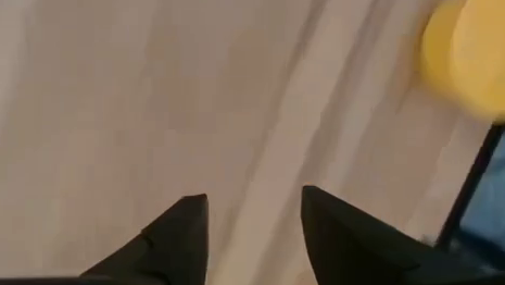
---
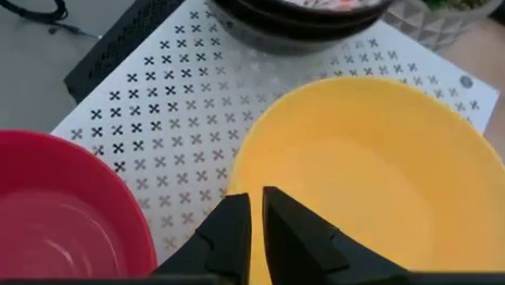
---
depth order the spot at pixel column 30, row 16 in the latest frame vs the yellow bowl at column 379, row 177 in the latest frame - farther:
spot at pixel column 30, row 16 in the latest frame
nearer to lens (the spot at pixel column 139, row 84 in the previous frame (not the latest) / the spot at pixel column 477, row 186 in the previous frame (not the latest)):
spot at pixel column 139, row 84 in the previous frame (not the latest)
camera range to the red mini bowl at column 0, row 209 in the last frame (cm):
15.4
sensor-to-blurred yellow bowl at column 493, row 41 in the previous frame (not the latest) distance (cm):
30.7
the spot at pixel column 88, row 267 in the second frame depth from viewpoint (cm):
15.6
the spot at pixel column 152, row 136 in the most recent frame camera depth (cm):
20.2
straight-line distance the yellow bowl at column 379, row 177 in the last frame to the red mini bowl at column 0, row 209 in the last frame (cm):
18.4
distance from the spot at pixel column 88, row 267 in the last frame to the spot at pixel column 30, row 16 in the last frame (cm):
139.8
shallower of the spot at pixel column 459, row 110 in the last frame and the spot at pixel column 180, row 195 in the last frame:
spot at pixel column 180, row 195 in the last frame
